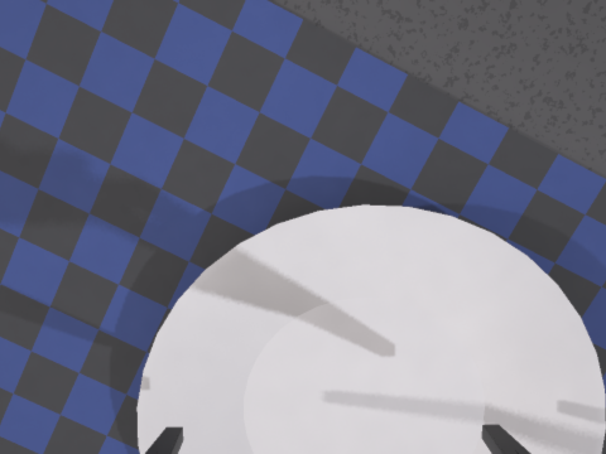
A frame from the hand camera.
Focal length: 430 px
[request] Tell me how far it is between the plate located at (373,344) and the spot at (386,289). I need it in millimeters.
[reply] 23
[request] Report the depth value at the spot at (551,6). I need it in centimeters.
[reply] 14.9
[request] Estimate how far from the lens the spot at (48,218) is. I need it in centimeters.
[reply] 15.8
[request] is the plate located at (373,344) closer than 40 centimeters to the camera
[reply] Yes
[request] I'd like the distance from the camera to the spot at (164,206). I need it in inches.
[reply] 6.2
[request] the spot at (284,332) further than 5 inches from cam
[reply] Yes
